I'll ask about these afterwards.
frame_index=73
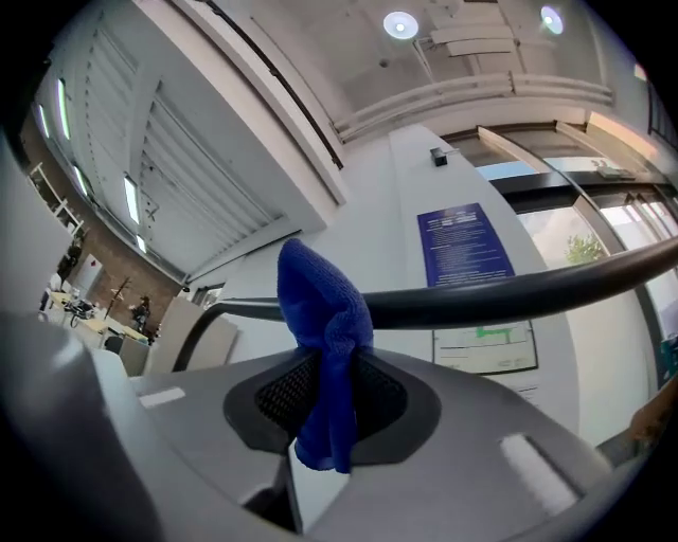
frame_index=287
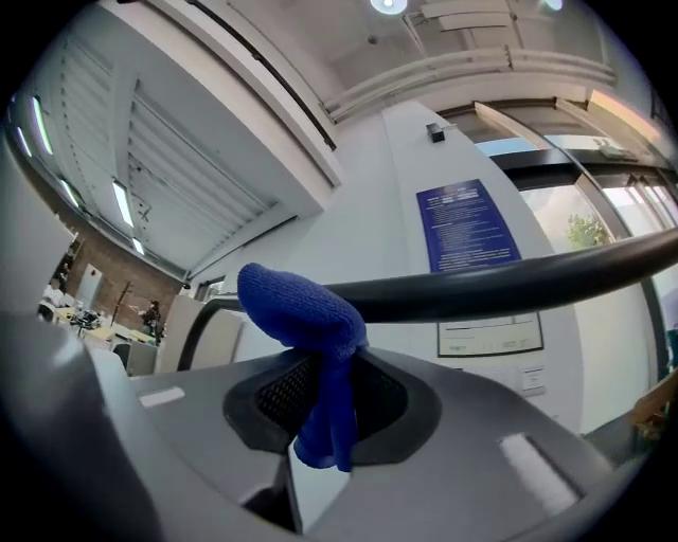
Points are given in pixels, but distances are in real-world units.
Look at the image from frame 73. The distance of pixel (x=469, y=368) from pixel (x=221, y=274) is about three thousand three hundred eighty-three millimetres.
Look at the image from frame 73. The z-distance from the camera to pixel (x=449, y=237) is five hundred forty-one millimetres.
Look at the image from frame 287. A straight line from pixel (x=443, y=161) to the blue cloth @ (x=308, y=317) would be nine hundred ninety-four millimetres long.
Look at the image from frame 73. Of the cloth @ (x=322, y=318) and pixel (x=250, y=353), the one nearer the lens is the cloth @ (x=322, y=318).
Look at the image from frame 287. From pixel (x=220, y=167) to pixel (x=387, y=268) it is one thousand five hundred sixty-one millimetres.
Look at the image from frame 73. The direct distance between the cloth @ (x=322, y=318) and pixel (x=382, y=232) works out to seven hundred fifty-six millimetres.
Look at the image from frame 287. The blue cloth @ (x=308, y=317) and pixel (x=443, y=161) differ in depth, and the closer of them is the blue cloth @ (x=308, y=317).
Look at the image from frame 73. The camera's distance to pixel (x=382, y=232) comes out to seven hundred eighty-two millimetres.
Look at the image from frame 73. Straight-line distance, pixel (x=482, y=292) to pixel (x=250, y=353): one thousand ten millimetres.
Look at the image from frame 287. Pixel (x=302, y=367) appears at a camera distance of seventy-nine millimetres.
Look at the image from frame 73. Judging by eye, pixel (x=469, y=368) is two hundred ninety-seven millimetres from the camera.
